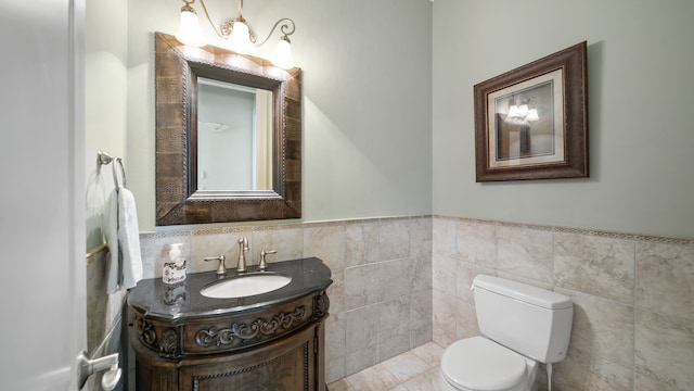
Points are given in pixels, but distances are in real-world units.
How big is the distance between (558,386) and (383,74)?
218 cm

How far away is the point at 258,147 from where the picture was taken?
152cm

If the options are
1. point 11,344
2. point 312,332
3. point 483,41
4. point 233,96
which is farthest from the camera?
point 483,41

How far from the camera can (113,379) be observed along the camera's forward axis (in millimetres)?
547

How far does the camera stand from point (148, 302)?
3.31 ft

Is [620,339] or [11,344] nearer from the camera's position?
[11,344]

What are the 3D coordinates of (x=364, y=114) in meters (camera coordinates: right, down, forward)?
(0.13, -0.57, 1.89)

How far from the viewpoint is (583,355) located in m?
1.37

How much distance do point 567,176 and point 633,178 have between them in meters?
0.24

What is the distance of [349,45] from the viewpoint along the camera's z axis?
1832 millimetres

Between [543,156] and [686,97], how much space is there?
54cm

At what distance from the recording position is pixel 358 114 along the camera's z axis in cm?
186

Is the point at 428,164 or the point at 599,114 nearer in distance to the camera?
the point at 599,114

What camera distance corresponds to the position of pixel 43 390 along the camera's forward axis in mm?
375

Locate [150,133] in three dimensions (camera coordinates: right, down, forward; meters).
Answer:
(-0.94, -0.30, 1.29)

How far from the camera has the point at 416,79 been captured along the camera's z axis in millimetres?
2135

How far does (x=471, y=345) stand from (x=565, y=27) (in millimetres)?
1809

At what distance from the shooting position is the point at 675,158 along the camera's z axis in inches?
44.5

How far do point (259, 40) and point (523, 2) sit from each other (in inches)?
62.5

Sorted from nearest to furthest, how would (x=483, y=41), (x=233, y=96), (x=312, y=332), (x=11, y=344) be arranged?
(x=11, y=344)
(x=312, y=332)
(x=233, y=96)
(x=483, y=41)

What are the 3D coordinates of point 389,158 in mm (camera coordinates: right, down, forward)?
(321, -280, 2006)

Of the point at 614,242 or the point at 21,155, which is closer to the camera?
the point at 21,155

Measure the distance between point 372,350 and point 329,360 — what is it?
1.14ft
